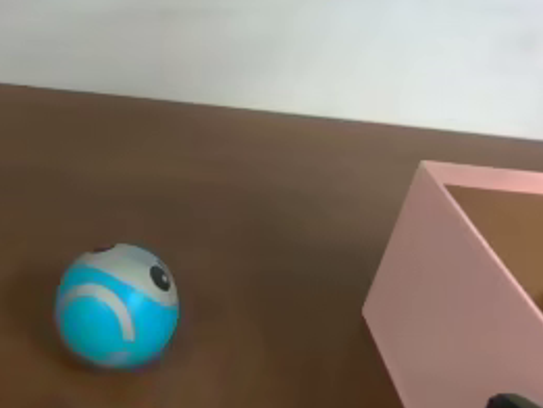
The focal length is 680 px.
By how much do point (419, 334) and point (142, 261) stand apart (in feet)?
0.457

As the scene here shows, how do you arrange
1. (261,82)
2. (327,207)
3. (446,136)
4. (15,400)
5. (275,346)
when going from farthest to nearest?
1. (446,136)
2. (261,82)
3. (327,207)
4. (275,346)
5. (15,400)

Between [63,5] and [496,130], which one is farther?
[496,130]

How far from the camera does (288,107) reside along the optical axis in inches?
25.83

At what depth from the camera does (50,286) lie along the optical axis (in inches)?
14.23

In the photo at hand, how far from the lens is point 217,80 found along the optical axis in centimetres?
62.6

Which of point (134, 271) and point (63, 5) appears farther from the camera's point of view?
point (63, 5)

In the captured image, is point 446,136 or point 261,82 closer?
point 261,82

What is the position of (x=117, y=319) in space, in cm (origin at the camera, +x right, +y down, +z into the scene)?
(-6.8, 5.1, 29.1)

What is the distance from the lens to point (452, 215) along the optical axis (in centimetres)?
32.6

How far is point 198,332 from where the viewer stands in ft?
1.180

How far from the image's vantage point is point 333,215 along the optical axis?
50.0 cm

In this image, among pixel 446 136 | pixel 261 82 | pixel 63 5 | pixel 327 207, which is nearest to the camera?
pixel 327 207

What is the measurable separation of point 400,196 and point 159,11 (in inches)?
10.08

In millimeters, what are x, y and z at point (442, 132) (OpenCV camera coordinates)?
(163, -71, 694)

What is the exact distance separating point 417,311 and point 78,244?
0.644 ft

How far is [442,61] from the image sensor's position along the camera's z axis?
26.24 inches

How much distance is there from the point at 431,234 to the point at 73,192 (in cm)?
23.8

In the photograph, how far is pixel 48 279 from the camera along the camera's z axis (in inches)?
14.41

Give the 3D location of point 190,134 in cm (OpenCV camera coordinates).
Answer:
(-7.0, -5.9, 56.7)

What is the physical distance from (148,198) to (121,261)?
0.551 feet

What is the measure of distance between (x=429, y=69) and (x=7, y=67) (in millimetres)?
393

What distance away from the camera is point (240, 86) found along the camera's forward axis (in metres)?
0.633
